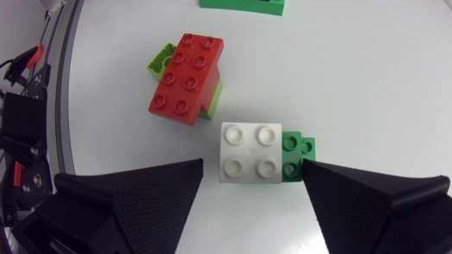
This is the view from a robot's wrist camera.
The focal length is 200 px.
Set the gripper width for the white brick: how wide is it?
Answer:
3.2 cm
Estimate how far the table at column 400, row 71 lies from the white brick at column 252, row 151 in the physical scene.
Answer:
21.2 cm
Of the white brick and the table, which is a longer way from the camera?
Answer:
the table
